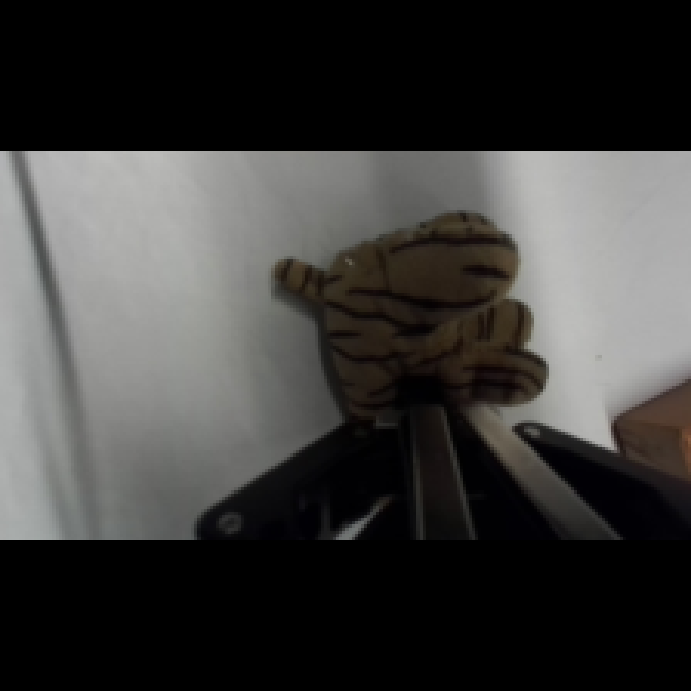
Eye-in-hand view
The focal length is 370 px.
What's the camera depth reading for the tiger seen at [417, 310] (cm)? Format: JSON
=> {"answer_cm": 12.7}
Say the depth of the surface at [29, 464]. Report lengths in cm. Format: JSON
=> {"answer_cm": 15.5}
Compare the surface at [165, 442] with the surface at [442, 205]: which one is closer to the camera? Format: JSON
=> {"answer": "surface at [165, 442]"}
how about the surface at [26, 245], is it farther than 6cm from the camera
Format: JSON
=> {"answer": true}
